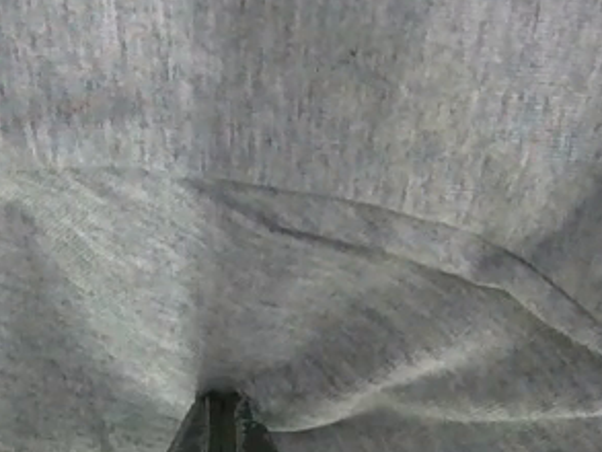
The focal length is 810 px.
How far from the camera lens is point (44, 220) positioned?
0.383 ft

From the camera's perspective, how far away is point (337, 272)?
0.409 feet

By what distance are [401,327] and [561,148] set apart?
0.036 metres

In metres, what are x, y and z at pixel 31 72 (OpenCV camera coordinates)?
(-0.035, -0.020, 0.104)

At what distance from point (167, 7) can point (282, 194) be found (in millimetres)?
30

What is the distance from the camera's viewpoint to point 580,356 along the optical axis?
0.122 m

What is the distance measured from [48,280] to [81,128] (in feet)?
0.091

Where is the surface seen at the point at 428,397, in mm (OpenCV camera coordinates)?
(21, 28, 133)

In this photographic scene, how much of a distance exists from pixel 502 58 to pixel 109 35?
0.051 m

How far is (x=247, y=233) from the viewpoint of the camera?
0.118m

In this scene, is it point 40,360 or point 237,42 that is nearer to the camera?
point 237,42

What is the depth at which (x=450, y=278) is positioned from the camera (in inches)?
4.93

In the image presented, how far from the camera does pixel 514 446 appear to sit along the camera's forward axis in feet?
0.432

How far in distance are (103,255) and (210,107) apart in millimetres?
29

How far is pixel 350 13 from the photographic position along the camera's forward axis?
10.4cm

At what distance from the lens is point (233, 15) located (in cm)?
10.4

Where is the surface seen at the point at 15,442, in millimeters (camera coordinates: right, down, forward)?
(-49, 37, 133)

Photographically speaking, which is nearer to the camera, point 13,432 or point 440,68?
point 440,68

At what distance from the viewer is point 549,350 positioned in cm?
12.4
